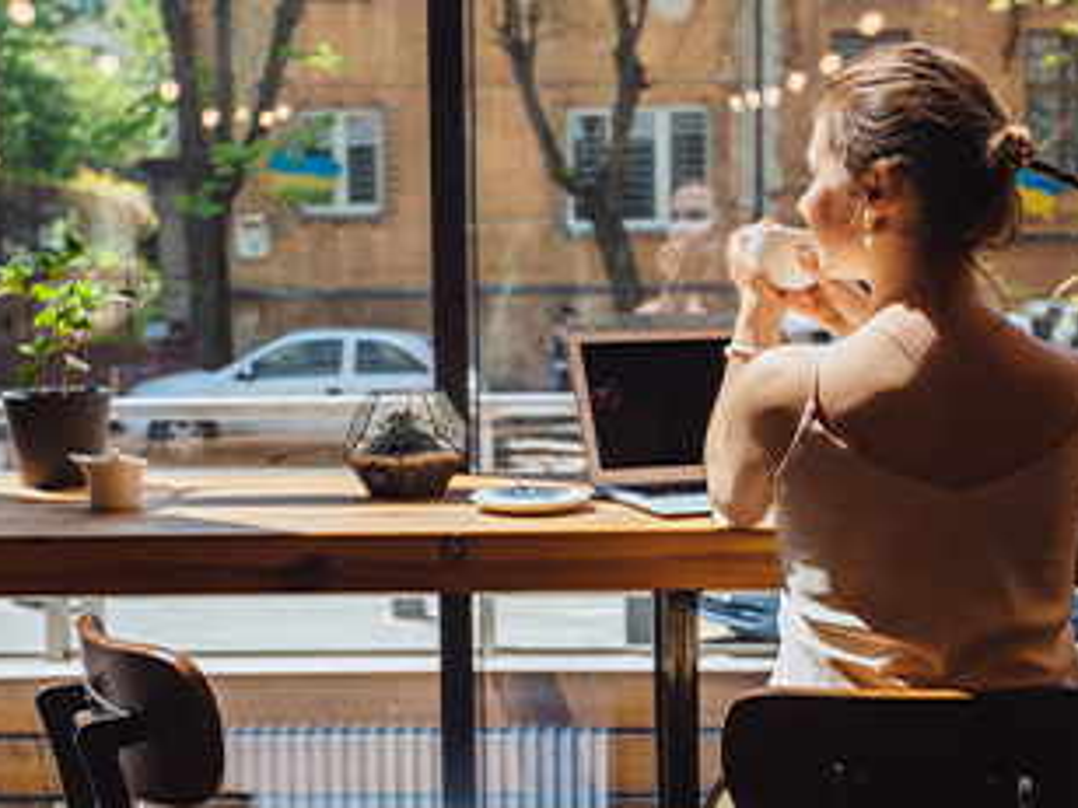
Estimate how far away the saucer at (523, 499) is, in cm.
187.1
